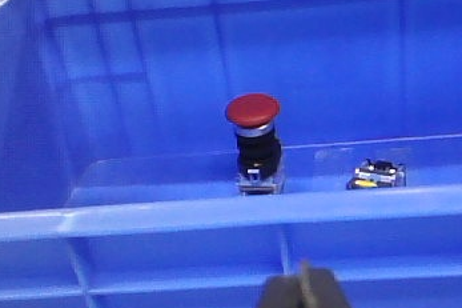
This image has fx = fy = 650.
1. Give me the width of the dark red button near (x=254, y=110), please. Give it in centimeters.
3.6
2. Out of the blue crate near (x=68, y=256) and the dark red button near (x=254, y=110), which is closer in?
blue crate
